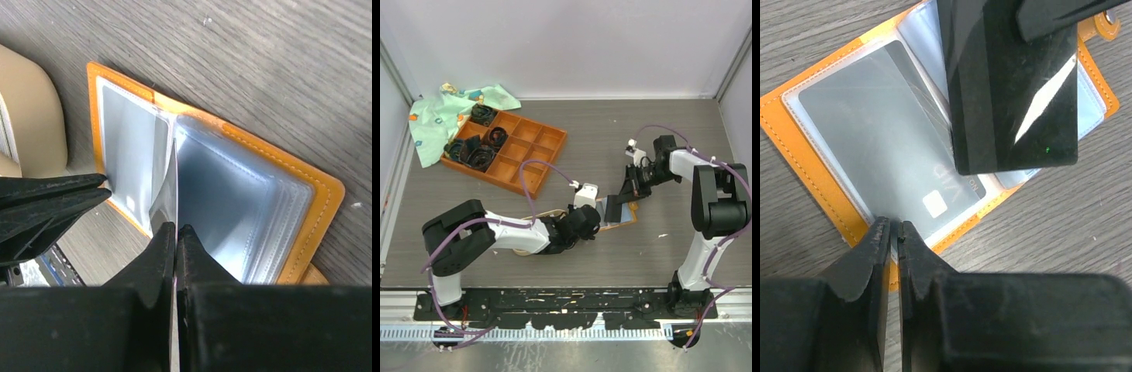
fingers to the black credit card at (1011,85) how far
A rough figure will do.
80 mm

Compute the lateral displacement of the orange card holder at (802,147) from the center of the fingertips. A rough figure will do.
39 mm left

Sideways, where's the grey card at (879,131) compared to the fingertips? A rough figure will do.
6 mm left

Along the line the hand is pointing, how far ahead of the fingertips does the grey card at (879,131) lie? A rough figure will do.
34 mm

What's the forward offset of the orange card holder at (802,147) from the fingertips along the tool axis? A rough figure will do.
24 mm

